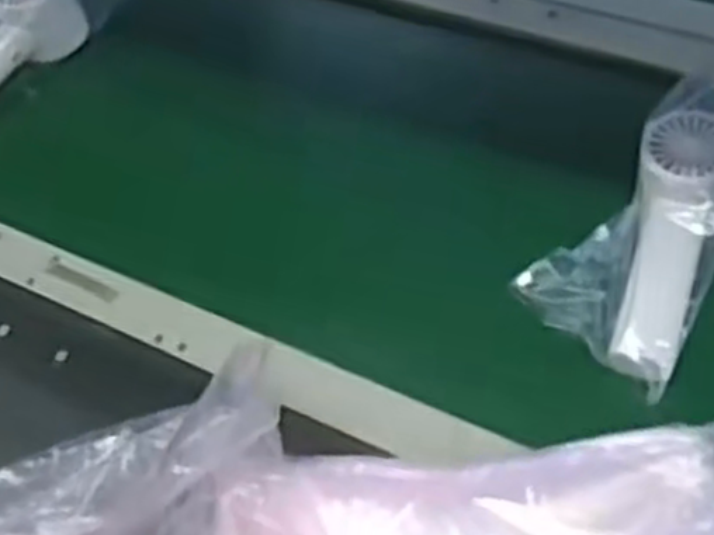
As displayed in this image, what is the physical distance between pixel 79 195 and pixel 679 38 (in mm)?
502

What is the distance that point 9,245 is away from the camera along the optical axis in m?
0.703

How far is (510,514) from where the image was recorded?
49.2 centimetres

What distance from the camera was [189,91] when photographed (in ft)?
3.150

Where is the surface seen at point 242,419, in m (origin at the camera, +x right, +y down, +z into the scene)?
(-0.052, 0.069, 0.511)

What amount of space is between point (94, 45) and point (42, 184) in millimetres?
122

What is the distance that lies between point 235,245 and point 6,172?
0.235 metres

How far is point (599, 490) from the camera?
50.1 cm

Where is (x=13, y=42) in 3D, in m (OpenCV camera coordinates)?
(-0.251, -0.165, 0.791)

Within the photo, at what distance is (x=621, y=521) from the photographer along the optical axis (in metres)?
0.492

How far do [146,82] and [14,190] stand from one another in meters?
0.145

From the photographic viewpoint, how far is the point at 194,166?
972 millimetres

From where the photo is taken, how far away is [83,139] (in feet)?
2.920

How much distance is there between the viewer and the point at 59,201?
90.4 cm

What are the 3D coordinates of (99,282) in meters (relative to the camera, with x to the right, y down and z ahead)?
(-0.156, 0.008, 0.669)

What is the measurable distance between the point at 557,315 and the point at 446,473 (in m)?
0.139

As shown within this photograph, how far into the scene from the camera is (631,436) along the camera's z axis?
1.720 ft

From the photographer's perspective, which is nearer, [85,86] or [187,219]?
[85,86]

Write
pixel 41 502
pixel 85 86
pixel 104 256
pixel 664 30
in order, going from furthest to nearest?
1. pixel 104 256
2. pixel 85 86
3. pixel 664 30
4. pixel 41 502

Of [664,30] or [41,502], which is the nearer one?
[41,502]

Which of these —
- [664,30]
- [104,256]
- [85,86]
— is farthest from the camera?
[104,256]

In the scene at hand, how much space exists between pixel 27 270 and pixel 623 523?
1.281 feet

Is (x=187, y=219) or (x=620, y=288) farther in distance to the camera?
(x=187, y=219)
